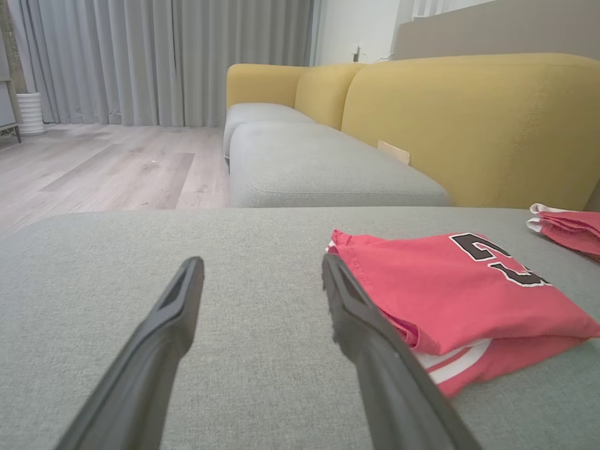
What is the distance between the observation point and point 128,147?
2.409m

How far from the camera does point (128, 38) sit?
120.57 inches

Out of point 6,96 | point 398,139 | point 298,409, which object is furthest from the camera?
point 6,96

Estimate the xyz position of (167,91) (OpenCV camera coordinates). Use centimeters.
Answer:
(-152.0, -153.9, 337.9)

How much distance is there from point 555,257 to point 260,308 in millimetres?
408

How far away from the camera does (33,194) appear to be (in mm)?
1358

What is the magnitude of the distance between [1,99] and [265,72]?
6.959 feet

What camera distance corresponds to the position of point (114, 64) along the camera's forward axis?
10.306 ft

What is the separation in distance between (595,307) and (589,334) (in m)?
0.092

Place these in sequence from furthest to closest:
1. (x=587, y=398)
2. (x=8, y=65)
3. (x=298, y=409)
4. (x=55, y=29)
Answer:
(x=55, y=29) > (x=8, y=65) > (x=587, y=398) > (x=298, y=409)

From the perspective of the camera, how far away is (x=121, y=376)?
0.056 m

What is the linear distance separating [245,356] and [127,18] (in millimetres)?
3977

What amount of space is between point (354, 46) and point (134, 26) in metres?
2.374

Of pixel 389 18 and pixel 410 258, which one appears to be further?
pixel 389 18

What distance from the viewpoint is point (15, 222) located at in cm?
109.9

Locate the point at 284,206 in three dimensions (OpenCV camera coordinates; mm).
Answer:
(-39, -44, 730)

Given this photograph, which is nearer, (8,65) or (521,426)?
(521,426)

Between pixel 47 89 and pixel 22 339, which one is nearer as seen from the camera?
pixel 22 339

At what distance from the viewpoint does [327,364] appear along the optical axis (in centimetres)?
23.8

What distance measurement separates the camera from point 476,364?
24.1 centimetres

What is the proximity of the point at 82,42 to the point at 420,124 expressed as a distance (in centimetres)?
368.5

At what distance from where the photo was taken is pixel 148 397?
0.187 ft

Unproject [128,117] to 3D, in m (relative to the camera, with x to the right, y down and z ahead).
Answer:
(-2.006, -1.274, 3.381)
